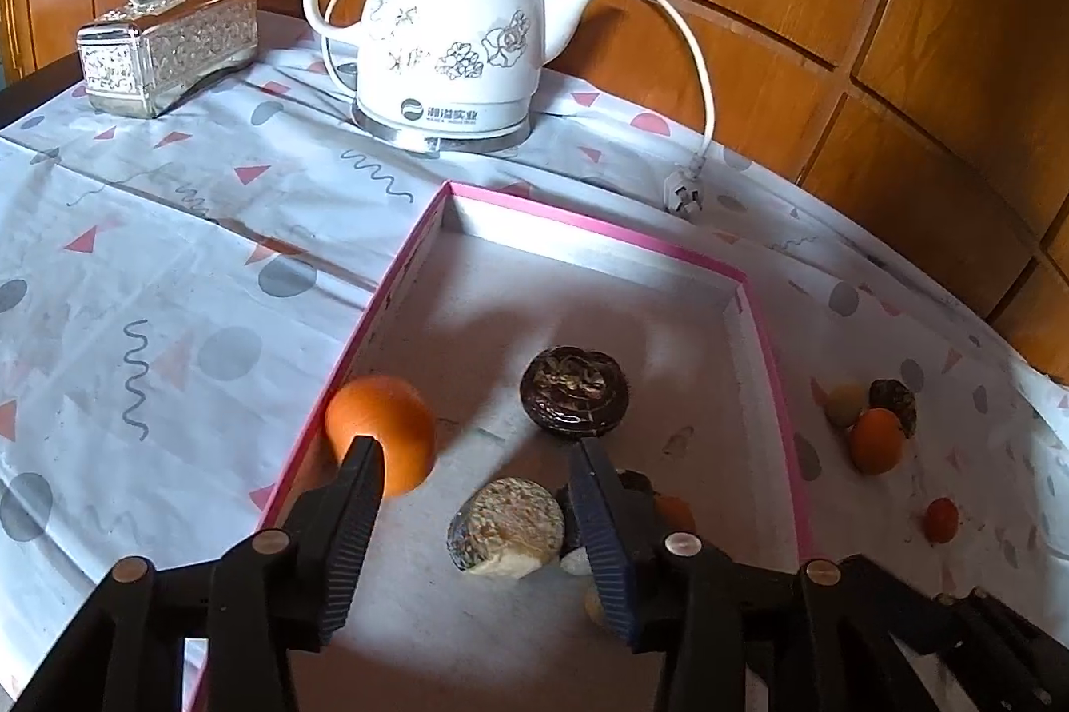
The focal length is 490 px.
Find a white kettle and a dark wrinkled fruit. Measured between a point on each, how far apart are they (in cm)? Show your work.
White kettle: pixel (458, 29), depth ≈ 29.4 cm
Dark wrinkled fruit: pixel (573, 394), depth ≈ 18.6 cm
Difference in the image plane ≈ 23.2 cm
Depth difference = 29.4 - 18.6 = 10.8 cm
Total distance = √(difference in the image plane² + depth difference²) = √(23.2² + 10.8²) = 25.6 cm
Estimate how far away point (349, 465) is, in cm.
10.3
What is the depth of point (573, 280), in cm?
26.8
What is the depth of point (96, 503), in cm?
13.6
